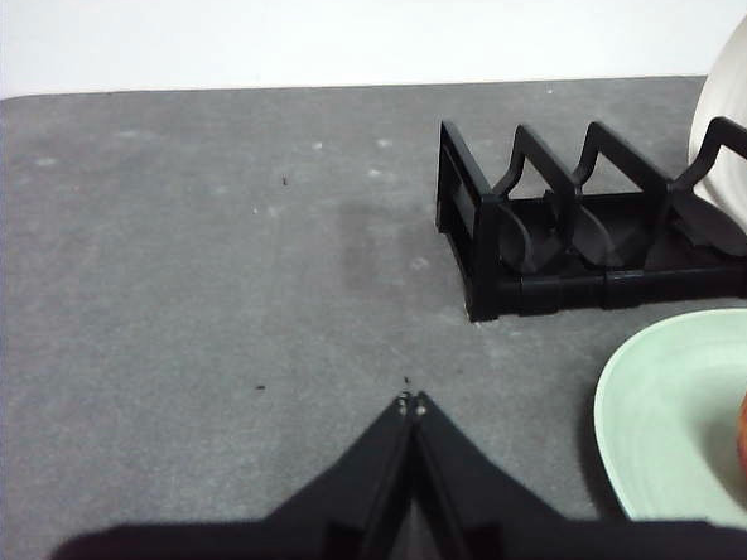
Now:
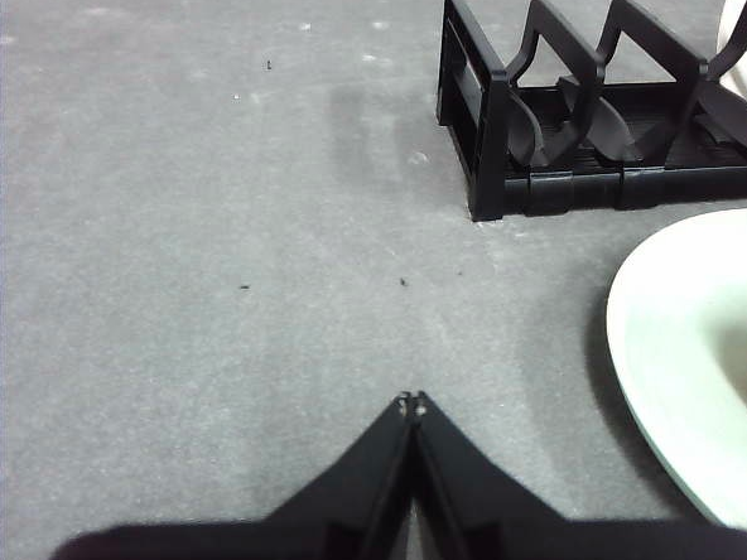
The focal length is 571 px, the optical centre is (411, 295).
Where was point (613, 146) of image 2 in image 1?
[596, 252]
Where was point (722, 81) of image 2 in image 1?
[695, 190]
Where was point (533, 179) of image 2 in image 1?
[524, 283]
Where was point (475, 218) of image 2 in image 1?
[472, 319]
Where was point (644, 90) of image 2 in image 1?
[622, 200]
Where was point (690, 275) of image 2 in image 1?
[672, 371]
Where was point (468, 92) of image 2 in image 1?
[463, 206]
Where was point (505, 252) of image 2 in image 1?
[501, 351]
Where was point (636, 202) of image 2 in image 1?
[620, 302]
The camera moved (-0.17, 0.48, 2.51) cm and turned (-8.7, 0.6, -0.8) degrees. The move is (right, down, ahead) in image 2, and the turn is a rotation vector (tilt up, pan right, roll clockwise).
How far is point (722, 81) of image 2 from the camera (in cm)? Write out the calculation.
In image 1: (695, 190)
Lens distortion: small
Without the rotation = (695, 190) rotated by (8.7, -0.6, 0.8) degrees = (701, 102)
Shift in x = 701 - 722 = -21 px
Pixels from centre = 701 - 411 = 290 px
Depth = (focal length * move right - pixels from centre * move ahead) / shift = (571 * (-0.17) - 290 * 2.51) / (-21) = (-97.07 - 727.9) / (-21) = -824.97 / (-21) = 39.3 cm
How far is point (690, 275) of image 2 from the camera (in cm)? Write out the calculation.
In image 1: (672, 371)
Lens distortion: small
Without the rotation = (672, 371) rotated by (8.7, -0.6, 0.8) degrees = (662, 287)
Shift in x = 662 - 690 = -28 px
Pixels from centre = 662 - 411 = 251 px
Depth = (focal length * move right - pixels from centre * move ahead) / shift = (571 * (-0.17) - 251 * 2.51) / (-28) = (-97.07 - 630.01) / (-28) = -727.08 / (-28) = 26.0 cm
